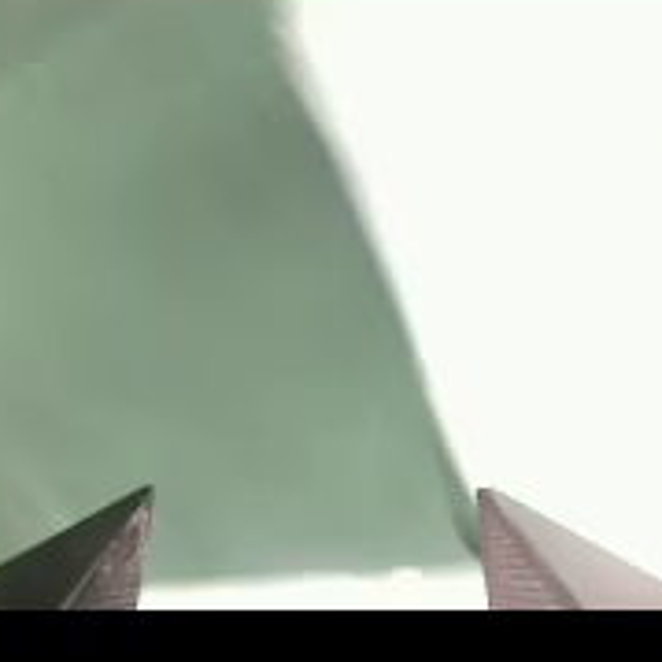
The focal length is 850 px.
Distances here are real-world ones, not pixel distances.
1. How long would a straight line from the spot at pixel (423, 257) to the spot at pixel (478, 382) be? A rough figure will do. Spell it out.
Four centimetres.
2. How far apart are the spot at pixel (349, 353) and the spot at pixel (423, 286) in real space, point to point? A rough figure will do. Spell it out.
Three centimetres.
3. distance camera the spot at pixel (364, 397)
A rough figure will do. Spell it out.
Twenty-six centimetres.
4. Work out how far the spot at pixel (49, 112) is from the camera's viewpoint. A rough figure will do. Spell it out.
Twenty-seven centimetres.
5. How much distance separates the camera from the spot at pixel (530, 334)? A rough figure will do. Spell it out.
Twenty-two centimetres.
